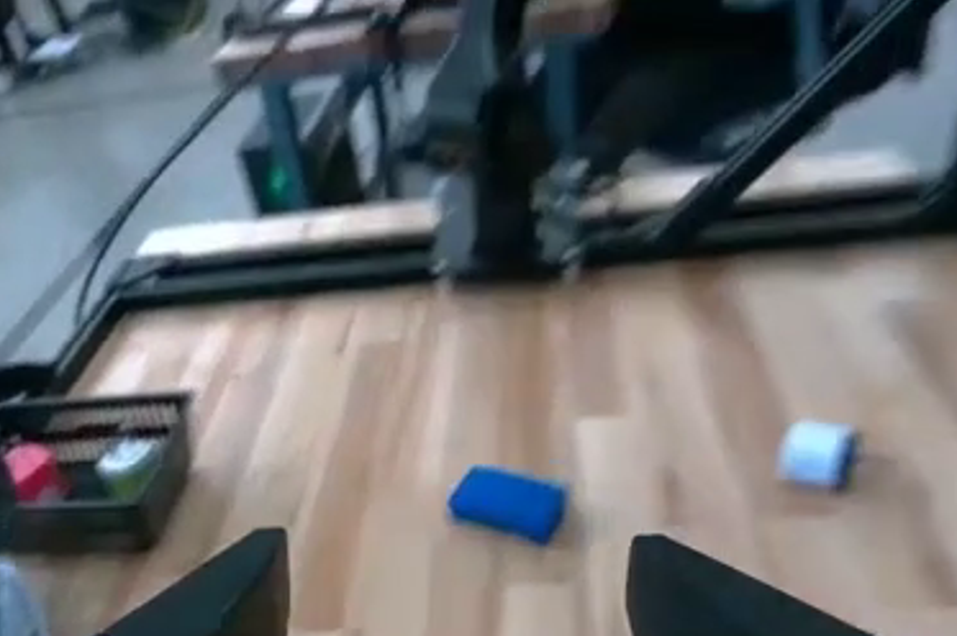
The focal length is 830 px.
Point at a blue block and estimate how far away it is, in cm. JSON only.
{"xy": [501, 498], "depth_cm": 48.0}
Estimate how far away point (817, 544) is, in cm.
43.6
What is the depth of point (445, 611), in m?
0.443
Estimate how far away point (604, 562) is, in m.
0.451
